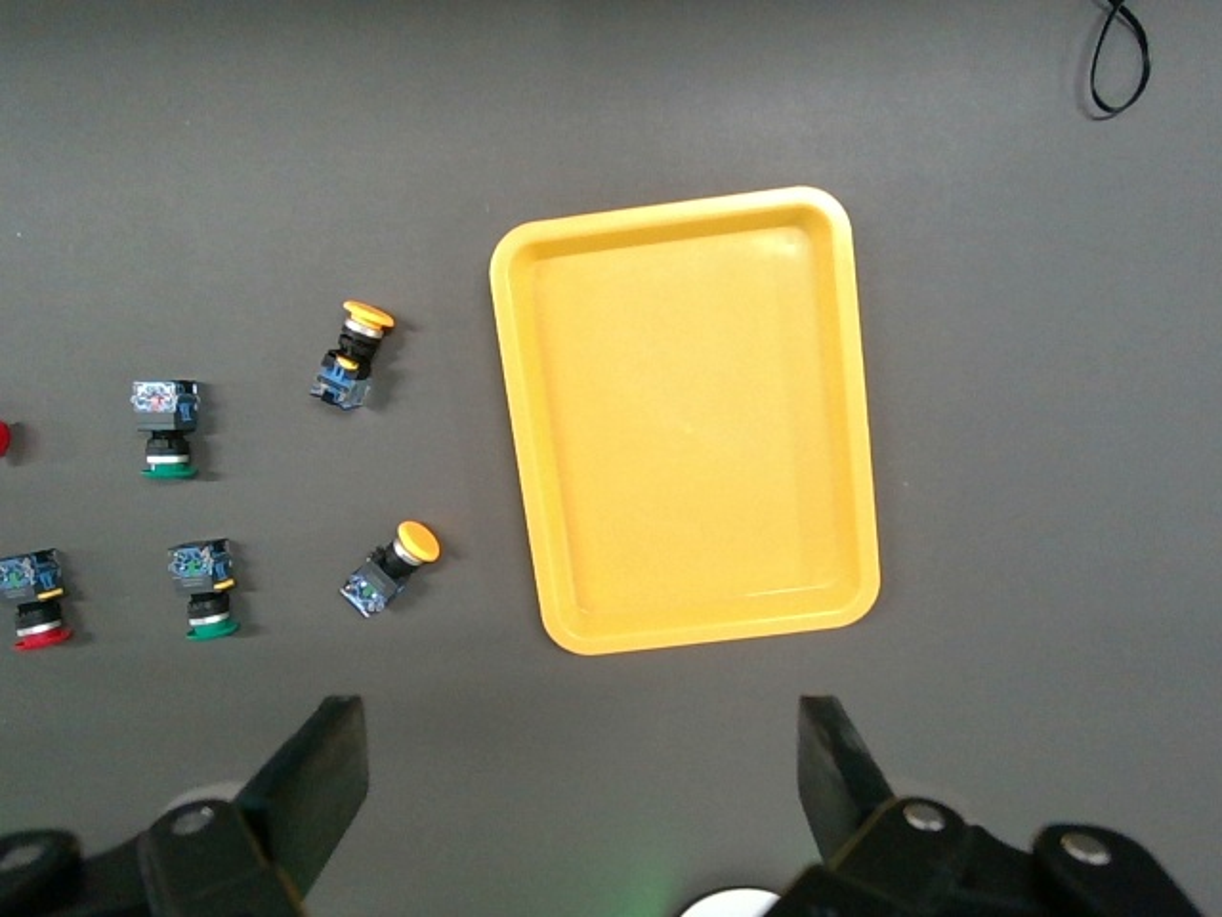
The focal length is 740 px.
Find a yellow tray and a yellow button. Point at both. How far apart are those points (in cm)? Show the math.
Yellow tray: at (684, 377), depth ≈ 57.8 cm
Yellow button: at (417, 539), depth ≈ 58.0 cm
Difference across the image ≈ 24.5 cm
Depth difference = 58.0 − 57.8 = 0.2 cm
Distance = √(difference across the image² + depth difference²) = √(24.5² + 0.2²) = 24.5 cm
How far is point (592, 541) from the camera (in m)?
0.599
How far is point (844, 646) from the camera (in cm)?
60.8
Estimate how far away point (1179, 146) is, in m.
0.542
